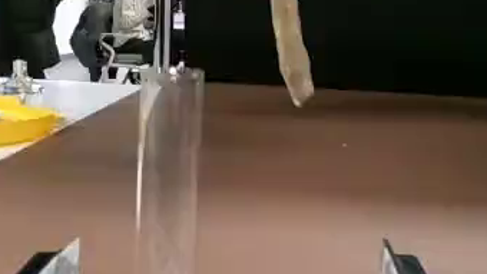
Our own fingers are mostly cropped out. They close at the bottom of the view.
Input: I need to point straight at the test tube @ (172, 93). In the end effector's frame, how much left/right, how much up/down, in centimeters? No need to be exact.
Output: Move the gripper 2 cm left and 4 cm up.
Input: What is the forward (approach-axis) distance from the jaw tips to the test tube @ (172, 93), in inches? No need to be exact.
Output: 1 in forward.
